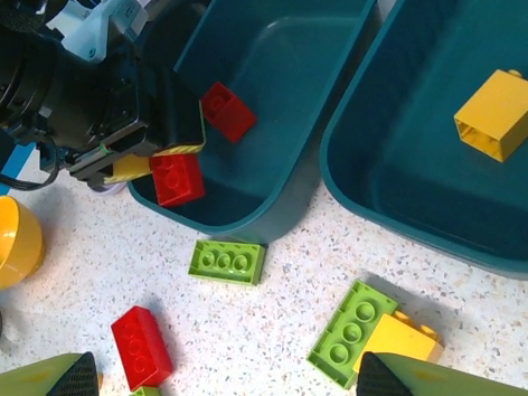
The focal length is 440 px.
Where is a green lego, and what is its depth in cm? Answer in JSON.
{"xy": [335, 354], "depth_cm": 28.4}
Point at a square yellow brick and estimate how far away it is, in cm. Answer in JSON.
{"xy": [506, 110], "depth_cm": 25.5}
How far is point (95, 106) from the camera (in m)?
0.259
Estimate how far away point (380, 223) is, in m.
0.240
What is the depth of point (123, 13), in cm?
30.6
